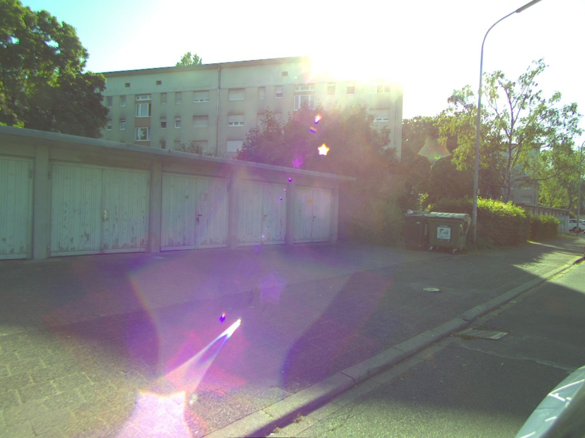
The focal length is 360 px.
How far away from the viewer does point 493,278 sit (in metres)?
8.85

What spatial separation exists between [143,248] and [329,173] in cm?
757

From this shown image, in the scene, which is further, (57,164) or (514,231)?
(514,231)

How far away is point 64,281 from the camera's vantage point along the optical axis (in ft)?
20.9

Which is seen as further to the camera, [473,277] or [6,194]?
[473,277]

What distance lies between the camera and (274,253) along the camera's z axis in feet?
36.6

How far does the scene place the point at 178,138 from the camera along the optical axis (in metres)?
39.6

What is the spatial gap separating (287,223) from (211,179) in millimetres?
3852

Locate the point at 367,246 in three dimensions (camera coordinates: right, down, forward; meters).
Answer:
(2.93, 1.04, 14.45)

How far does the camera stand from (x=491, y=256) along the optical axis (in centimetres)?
1287

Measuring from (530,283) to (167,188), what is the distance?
9.55m

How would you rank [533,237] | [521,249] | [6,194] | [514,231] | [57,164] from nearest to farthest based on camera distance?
1. [6,194]
2. [57,164]
3. [521,249]
4. [514,231]
5. [533,237]

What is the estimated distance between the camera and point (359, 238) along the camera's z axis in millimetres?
15934

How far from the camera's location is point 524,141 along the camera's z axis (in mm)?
36446

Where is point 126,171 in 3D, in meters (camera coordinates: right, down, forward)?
(-4.54, -1.26, 9.62)

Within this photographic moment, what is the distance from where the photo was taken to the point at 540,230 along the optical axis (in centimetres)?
2302

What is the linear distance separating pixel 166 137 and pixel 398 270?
36607mm

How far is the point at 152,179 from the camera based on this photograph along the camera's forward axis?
1008cm

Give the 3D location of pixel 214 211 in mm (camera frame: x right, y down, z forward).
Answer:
(-2576, -223, 11805)

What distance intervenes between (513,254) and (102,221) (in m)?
14.0

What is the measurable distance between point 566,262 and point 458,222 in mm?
3554

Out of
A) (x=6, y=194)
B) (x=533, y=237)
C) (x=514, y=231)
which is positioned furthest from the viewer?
(x=533, y=237)

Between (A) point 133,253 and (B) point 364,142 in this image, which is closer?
(A) point 133,253
